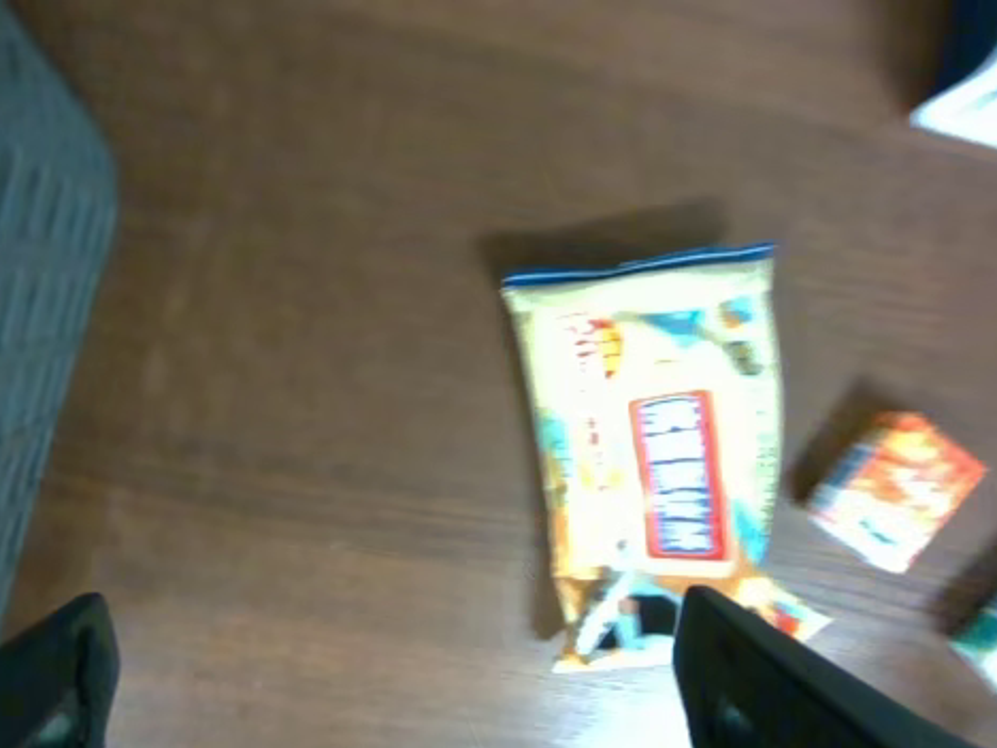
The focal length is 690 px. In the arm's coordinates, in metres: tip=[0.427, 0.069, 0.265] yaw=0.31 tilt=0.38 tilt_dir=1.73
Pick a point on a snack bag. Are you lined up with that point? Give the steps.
Snack bag: at (646, 342)
Spot straight below the gripper: (369, 407)
Gap right in the picture ≈ 0.138 m
Gap up in the picture ≈ 0.038 m
Picture right, in the arm's axes = (cos(yaw), sin(yaw)) = (cos(0.31), sin(0.31)) = (0.952, 0.305)
Picture up, in the arm's axes = (-sin(yaw), cos(yaw)) = (-0.305, 0.952)
Move = gap right × picture right + gap up × picture up = 0.138 × (0.952, 0.305) + 0.038 × (-0.305, 0.952) = (0.120, 0.078) m
Target = tip + move = (0.427, 0.069) + (0.120, 0.078) = (0.547, 0.147) m
Length of the move = √(0.120² + 0.078²) = 0.143 m
Lined up (within 0.02 m)? 0.143 ≥ 0.02, so no
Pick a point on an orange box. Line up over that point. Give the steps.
Orange box: at (902, 480)
Spot straight below the gripper: (369, 407)
Gap right in the picture ≈ 0.290 m
Gap up in the picture ≈ -0.035 m
Picture right, in the arm's axes = (cos(yaw), sin(yaw)) = (cos(0.31), sin(0.31)) = (0.952, 0.305)
Picture up, in the arm's axes = (-sin(yaw), cos(yaw)) = (-0.305, 0.952)
Move = gap right × picture right + gap up × picture up = 0.290 × (0.952, 0.305) + (-0.035) × (-0.305, 0.952) = (0.287, 0.055) m
Target = tip + move = (0.427, 0.069) + (0.287, 0.055) = (0.714, 0.124) m
Length of the move = √(0.287² + 0.055²) = 0.292 m
Lined up already (within 0.02 m)? 0.292 ≥ 0.02, so no
